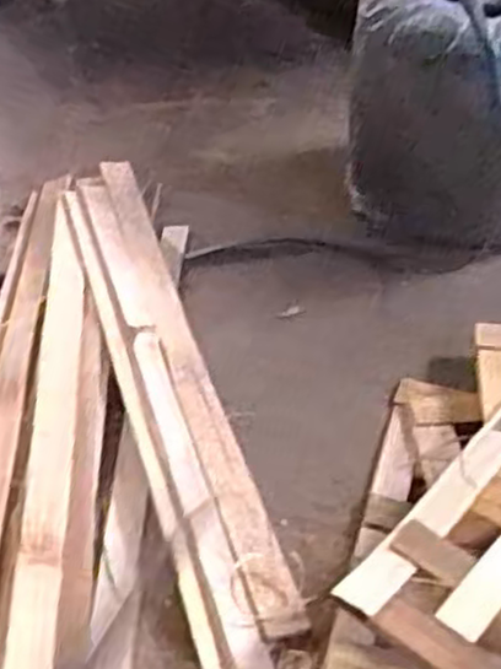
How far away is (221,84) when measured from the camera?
923mm

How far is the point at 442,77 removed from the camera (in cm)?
64.9

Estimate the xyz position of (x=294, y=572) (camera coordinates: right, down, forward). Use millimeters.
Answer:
(24, 131, 520)

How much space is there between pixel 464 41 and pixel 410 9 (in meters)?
0.046

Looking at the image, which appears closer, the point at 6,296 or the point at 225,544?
the point at 225,544

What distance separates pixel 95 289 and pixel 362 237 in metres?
0.210

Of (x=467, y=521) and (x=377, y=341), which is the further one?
(x=377, y=341)

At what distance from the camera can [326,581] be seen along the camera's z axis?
521mm

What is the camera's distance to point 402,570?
0.473 meters

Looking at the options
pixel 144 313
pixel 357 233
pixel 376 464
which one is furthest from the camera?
pixel 357 233

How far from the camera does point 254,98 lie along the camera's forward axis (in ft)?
2.976

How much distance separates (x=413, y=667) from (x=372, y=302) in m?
0.287

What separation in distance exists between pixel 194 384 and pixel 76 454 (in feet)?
0.288

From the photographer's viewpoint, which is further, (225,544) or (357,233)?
(357,233)

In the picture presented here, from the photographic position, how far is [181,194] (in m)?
0.789

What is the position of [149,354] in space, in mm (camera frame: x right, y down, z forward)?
(-67, 13, 620)

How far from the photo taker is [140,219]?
0.715 m

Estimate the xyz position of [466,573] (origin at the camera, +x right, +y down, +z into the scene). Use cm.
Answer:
(11.1, 12.3, 48.4)

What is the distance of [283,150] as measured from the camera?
2.707ft

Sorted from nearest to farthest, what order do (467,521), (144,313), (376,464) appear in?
(467,521), (376,464), (144,313)

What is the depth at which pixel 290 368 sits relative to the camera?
2.114 ft

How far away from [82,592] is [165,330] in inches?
7.84

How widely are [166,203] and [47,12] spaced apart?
1.423 ft
